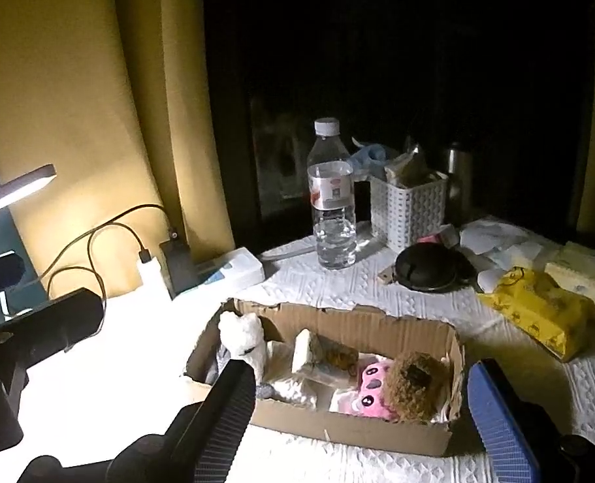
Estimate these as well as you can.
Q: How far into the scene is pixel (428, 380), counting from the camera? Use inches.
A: Depth: 13.6 in.
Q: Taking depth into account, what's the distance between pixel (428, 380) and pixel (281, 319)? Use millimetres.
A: It's about 182 mm.
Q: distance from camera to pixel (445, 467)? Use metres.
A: Approximately 0.313 m.
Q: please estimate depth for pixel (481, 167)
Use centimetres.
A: The camera is 64.9 cm from pixel (481, 167).
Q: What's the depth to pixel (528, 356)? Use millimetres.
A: Pixel (528, 356) sits about 410 mm away.
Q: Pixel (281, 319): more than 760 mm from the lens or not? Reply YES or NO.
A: NO.
